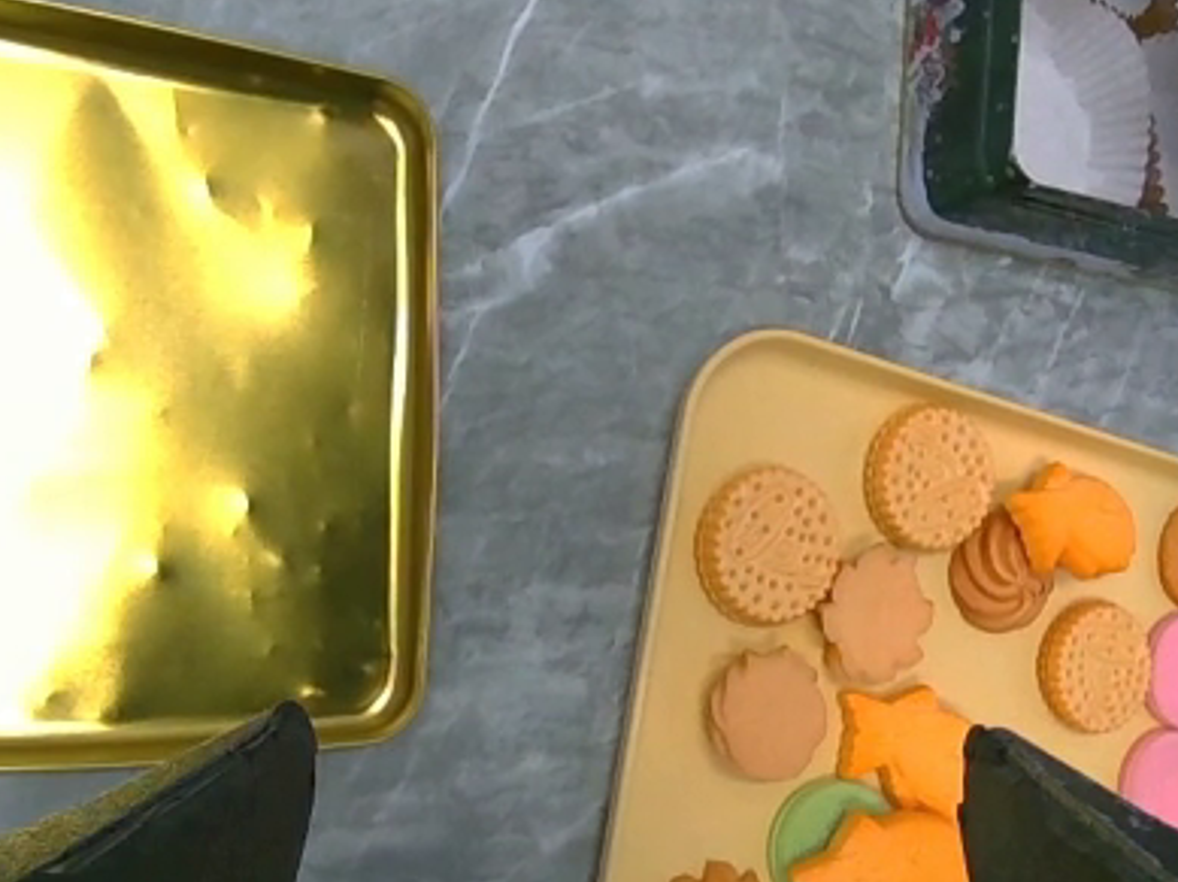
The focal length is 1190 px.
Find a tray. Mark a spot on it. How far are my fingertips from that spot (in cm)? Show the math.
Where the fingertips would meet: at (632, 746), depth ≈ 14.9 cm
Tray: at (74, 280), depth ≈ 28.6 cm
Ahead = object depth - fingertip depth = 28.6 - 14.9 = 13.7 cm
Right of the fingertips ≈ -14.2 cm
Down from the fingertips ≈ -9.7 cm
Distance = √(ahead² + right² + down²) = √(13.7² + (-14.2)² + (-9.7)²) = 22.0 cm
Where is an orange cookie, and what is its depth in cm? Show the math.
Pixel: (767, 534)
Edges: (766, 468), (766, 625)
Apparent size = 625 - 468 = 157 px
Actual size ≈ 4.8 cm
Depth = focal length · actual size / apparent size = 1190 · 4.8 / 157 = 36.4 cm
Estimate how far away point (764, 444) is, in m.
0.37
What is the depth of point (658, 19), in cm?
35.5
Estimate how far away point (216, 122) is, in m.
0.30
